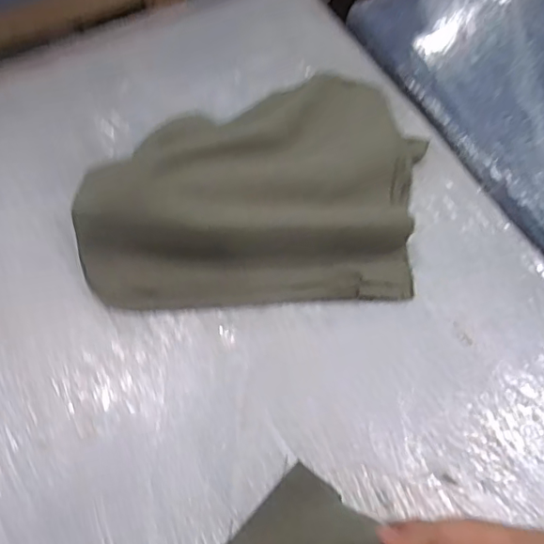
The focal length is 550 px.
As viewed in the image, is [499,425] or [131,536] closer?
[131,536]

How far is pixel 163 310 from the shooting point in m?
0.779

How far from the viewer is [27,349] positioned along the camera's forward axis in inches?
28.89

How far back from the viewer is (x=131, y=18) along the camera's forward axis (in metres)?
1.100

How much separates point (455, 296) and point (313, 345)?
0.217m

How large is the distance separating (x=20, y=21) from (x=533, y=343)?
1.000 metres

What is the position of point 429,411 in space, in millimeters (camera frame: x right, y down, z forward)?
(209, 187, 714)

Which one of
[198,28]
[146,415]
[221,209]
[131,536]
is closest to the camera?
[131,536]

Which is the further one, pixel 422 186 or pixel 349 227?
pixel 422 186

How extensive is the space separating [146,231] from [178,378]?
0.207 metres

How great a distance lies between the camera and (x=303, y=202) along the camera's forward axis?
0.809 meters

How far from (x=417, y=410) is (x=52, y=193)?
635 mm

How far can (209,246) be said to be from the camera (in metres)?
0.773

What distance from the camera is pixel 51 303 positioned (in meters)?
0.772

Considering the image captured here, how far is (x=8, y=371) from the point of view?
2.346ft

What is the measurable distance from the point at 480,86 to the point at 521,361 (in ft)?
1.647

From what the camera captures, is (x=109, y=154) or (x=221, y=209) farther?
(x=109, y=154)

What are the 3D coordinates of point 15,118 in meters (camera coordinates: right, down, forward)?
(-0.433, -0.253, 0.945)

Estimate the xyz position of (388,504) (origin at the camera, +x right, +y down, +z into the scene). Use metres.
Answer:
(0.145, 0.290, 0.655)

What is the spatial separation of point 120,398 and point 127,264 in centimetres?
18.8

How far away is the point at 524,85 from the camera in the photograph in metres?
1.000

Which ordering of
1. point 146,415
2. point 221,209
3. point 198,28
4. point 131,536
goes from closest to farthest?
point 131,536
point 146,415
point 221,209
point 198,28

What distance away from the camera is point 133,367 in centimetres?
74.2
